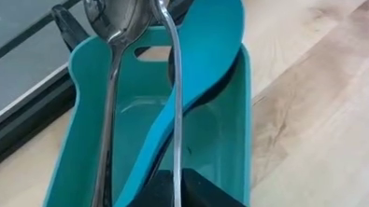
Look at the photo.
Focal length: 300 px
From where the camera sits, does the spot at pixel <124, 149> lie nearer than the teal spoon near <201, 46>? no
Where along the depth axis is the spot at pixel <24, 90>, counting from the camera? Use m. 1.447 meters
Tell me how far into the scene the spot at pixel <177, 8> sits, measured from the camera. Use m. 0.261 meters
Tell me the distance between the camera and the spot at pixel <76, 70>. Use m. 0.178 meters
